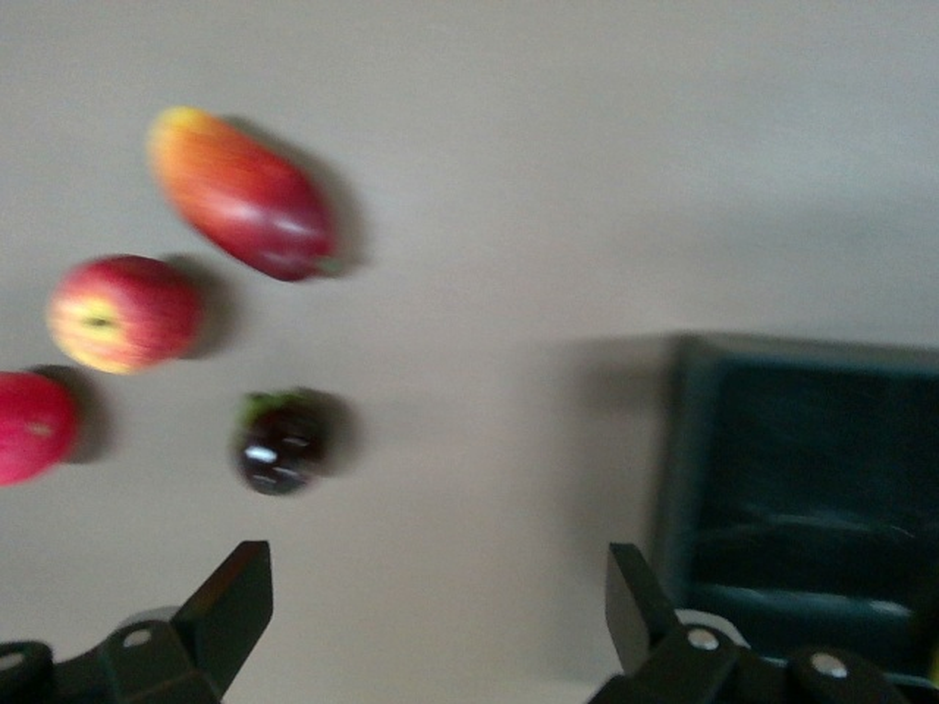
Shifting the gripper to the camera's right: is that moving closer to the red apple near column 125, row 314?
No.
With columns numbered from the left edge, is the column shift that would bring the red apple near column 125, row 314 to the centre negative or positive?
Positive.
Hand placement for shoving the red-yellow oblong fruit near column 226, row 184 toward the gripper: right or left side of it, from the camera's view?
Left.
